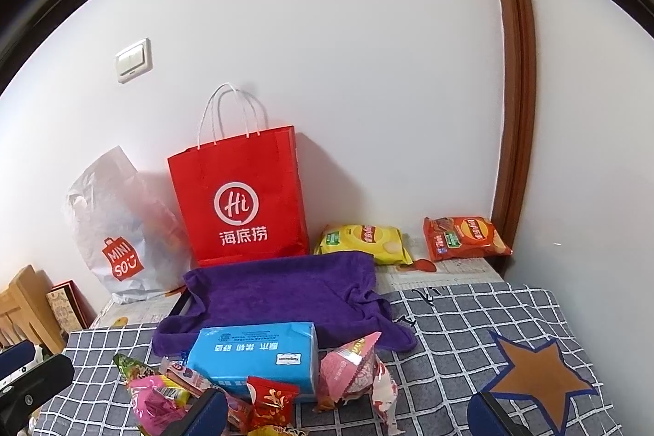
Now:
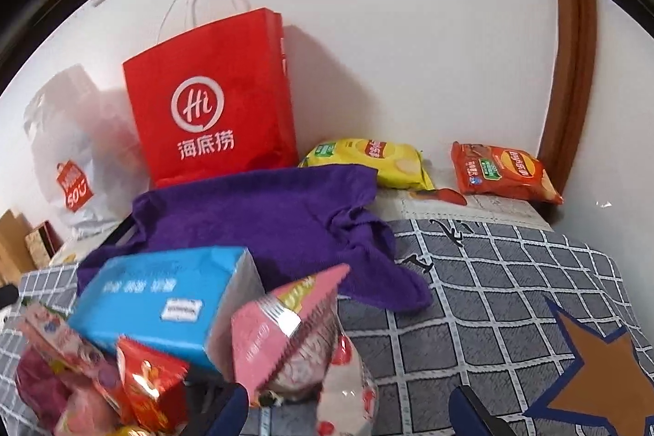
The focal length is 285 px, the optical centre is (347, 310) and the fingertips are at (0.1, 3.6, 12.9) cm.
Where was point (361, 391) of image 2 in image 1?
[392, 388]
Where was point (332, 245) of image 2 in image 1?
[350, 313]
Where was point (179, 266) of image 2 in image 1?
[274, 334]
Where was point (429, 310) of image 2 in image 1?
[416, 348]
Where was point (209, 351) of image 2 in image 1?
[311, 378]
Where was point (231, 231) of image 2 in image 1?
[277, 305]
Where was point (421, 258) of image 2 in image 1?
[408, 317]
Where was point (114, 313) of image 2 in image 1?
[233, 363]
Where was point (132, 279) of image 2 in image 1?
[240, 343]
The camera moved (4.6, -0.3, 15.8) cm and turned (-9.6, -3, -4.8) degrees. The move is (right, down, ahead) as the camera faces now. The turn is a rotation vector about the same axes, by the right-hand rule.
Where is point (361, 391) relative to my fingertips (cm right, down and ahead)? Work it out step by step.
In image 1: (392, 388)
Lens distortion: small
With the camera's turn undone = (392, 388) rotated by (9.6, 3, 4.8) degrees = (401, 343)
Disparity in y = 343 − 391 = -48 px
Pixels from centre = 343 − 310 = 33 px
Depth = (focal length × move down − pixels from centre × move ahead) ÷ disparity = (285 × (-0.3) − 33 × 15.8) ÷ (-48) = (-85.5 − 521.4) ÷ (-48) = -606.9 ÷ (-48) = 12.6 cm
Right of the camera = (x − centre x) × depth ÷ focal length = (361 − 347) × 12.6 ÷ 285 = 0.6 cm
Down from the camera = (y − centre y) × depth ÷ focal length = (391 − 310) × 12.6 ÷ 285 = 3.6 cm
From the fingertips = (right, down, depth) − fingertips = (0.6, 3.6, 12.6) − (0.1, 3.6, 12.9) = (0.5, 0.0, -0.3) cm
Would the fingertips close on that exact spot? yes
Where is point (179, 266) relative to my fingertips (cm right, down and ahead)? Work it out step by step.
In image 1: (274, 334)
Lens distortion: too large to triangulate
Depth by eye ≈ 16.7 cm
Right of the camera ≈ -11.4 cm
Down from the camera ≈ -3.0 cm
From the fingertips = (right, down, depth) − fingertips = (-11.4, -3.0, 16.7) − (0.1, 3.6, 12.9) = (-11.5, -6.6, 3.8) cm
Would the fingertips close on that exact spot? no
